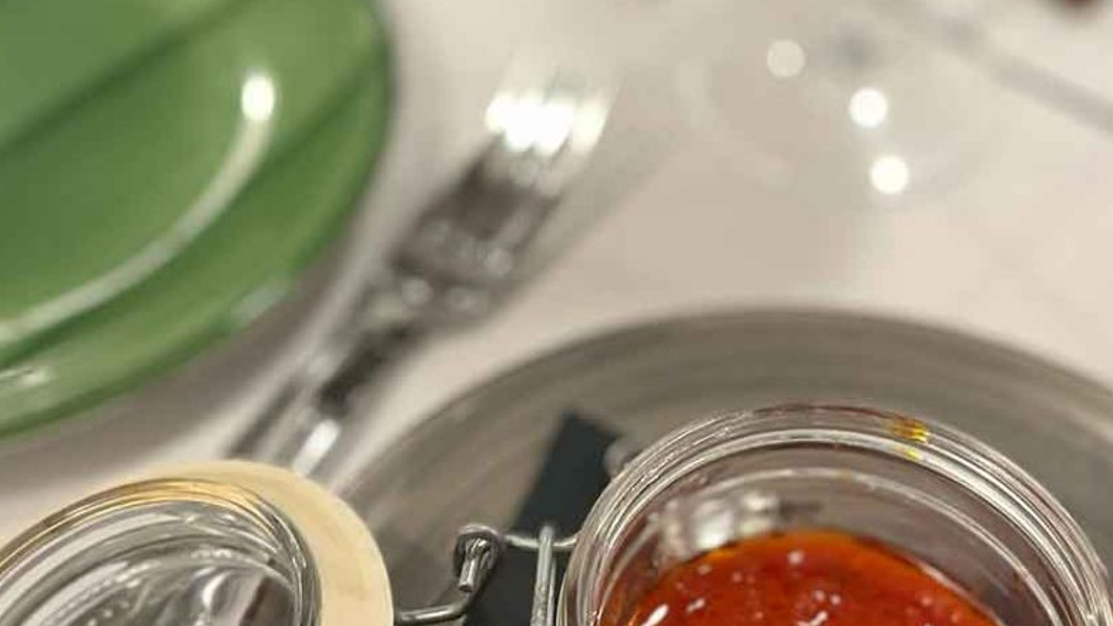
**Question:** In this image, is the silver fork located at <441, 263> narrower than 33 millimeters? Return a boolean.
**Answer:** True

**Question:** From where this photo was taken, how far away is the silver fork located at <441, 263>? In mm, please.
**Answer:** Approximately 553 millimeters.

